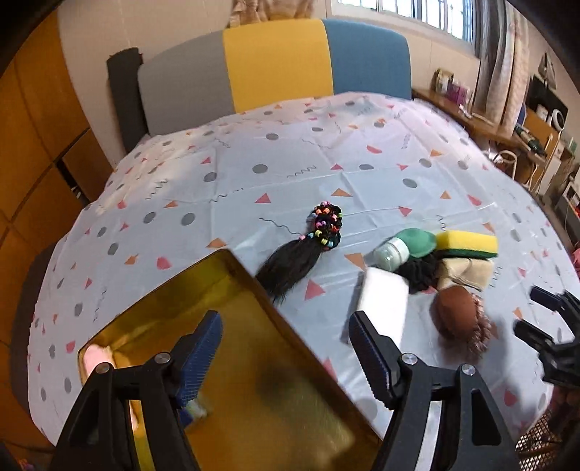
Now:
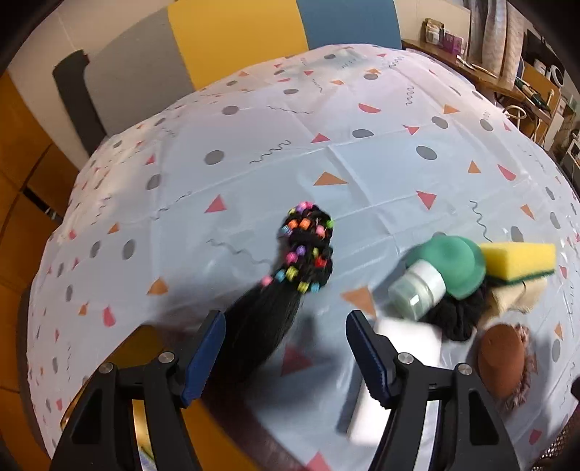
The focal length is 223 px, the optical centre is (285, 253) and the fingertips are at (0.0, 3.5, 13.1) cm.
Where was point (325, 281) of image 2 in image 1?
[335, 244]
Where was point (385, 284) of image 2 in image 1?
[372, 253]
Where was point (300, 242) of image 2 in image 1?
[323, 219]
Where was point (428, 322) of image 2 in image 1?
[399, 274]
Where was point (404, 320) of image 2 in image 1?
[383, 270]
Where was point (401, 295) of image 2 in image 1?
[381, 254]
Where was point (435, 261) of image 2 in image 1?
[403, 238]
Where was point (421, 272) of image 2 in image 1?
[394, 243]
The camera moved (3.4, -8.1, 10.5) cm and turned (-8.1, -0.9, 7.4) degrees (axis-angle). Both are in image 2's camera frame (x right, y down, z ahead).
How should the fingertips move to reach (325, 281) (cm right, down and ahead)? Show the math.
Match in image 1: (335, 244)
Lens distortion: small
Corrected for the turn = (335, 244) rotated by (8.1, 0.9, -7.4) degrees = (336, 205)
Disparity in y = 205 - 281 = -76 px
Pixels from centre = 205 - 253 = -48 px
Depth = (focal length * move down - pixels from centre * move ahead) / disparity = (223 * (-8.1) - (-48) * 10.5) / (-76) = (-1806.3 - (-504)) / (-76) = -1302.3 / (-76) = 17.1 cm
Right of the camera = (x - centre x) * depth / focal length = (325 - 285) * 17.1 / 223 = 3.1 cm
Down from the camera = (y - centre y) * depth / focal length = (281 - 253) * 17.1 / 223 = 2.1 cm
Offset = (right, down, depth) - fingertips = (3.1, 2.1, 17.1) - (0.0, 3.5, 13.1) = (3.1, -1.4, 4.0) cm
Is that point where the fingertips would close? no
